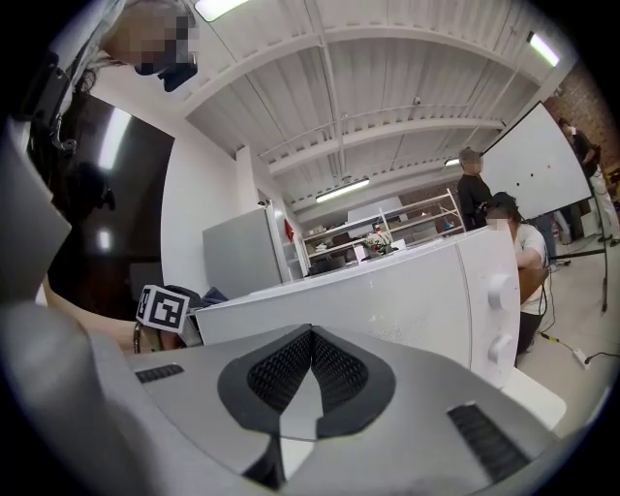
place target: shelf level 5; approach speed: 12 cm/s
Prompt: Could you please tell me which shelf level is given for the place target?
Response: Shelf level 5.

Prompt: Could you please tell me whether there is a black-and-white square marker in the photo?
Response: Yes, there is.

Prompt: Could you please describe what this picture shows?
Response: A fisheye view past a gripper's dark textured jaws shows a white appliance-like object with knobs, several people, shelving and a whiteboard in a room with a curved-beam ceiling.

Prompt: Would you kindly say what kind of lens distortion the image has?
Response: Strong fisheye distortion, with dark corners.

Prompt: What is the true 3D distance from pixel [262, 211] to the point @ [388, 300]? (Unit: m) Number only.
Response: 0.87

